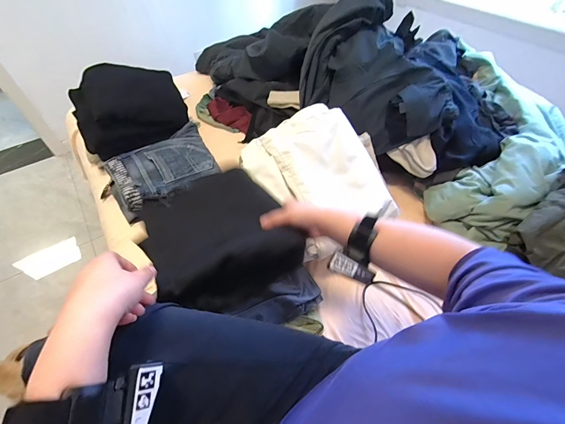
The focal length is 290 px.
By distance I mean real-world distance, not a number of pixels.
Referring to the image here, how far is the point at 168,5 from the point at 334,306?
236.4cm

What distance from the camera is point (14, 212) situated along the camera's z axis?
147.8 centimetres

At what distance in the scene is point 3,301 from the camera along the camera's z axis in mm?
1161

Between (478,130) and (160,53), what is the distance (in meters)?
2.19

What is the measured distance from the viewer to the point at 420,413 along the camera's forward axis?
0.670 feet

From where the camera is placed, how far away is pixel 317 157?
731 mm

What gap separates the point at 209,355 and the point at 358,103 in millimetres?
744

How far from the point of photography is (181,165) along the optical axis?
0.89m

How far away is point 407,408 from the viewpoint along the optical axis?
212 millimetres

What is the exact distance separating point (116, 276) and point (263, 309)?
1.223 feet

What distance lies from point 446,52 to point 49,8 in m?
2.14

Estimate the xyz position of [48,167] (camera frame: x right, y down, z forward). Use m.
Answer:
(-1.411, -0.270, 1.729)

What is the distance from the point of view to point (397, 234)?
1.366 ft

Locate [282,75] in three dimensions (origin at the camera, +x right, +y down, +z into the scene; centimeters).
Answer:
(0.2, -48.4, 101.8)

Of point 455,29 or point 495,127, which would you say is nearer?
point 495,127

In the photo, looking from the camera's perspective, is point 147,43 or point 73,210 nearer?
point 73,210

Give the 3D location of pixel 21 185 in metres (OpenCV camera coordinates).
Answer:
(-1.446, -0.149, 1.591)

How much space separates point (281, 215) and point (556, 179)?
2.197ft

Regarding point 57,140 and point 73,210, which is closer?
point 73,210

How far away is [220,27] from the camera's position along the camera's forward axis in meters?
2.20

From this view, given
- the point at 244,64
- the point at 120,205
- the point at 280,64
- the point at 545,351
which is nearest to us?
the point at 545,351

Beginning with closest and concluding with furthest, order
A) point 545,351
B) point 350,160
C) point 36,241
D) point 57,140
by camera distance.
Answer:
1. point 545,351
2. point 350,160
3. point 36,241
4. point 57,140

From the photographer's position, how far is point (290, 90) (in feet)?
3.30
